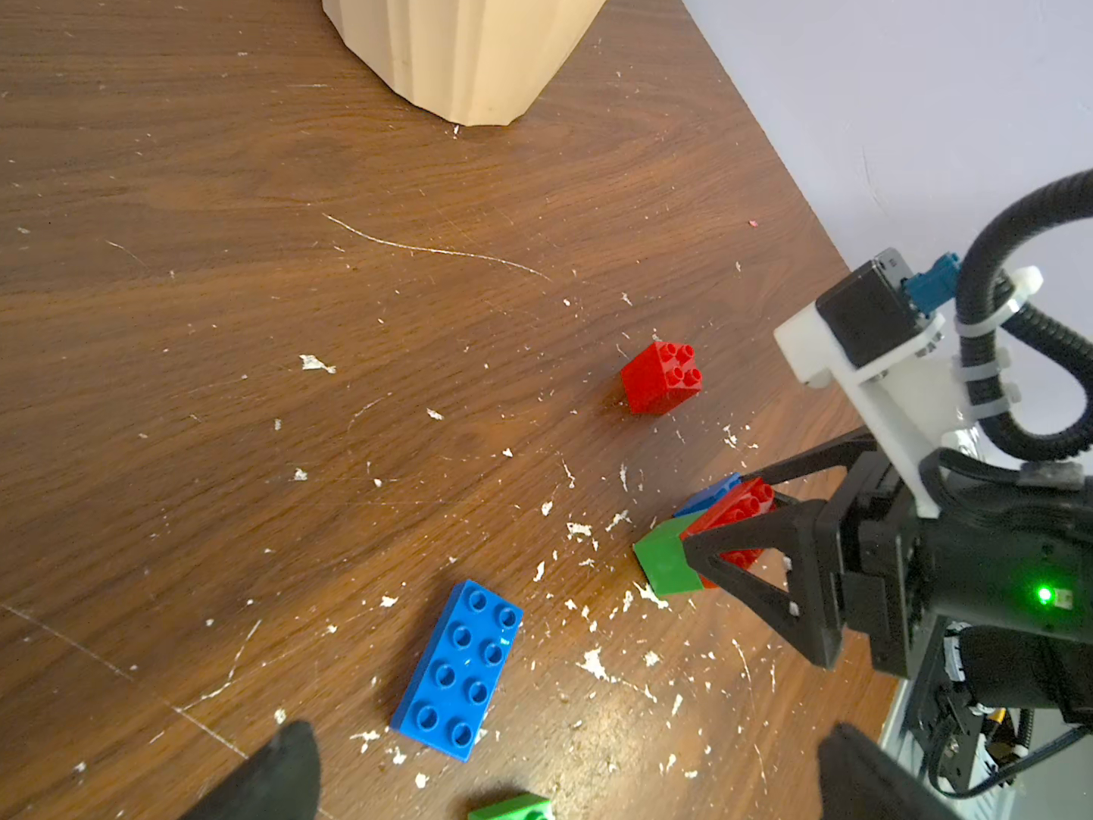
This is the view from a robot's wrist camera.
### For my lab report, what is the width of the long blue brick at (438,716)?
3 centimeters

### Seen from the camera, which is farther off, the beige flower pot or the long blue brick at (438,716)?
the beige flower pot

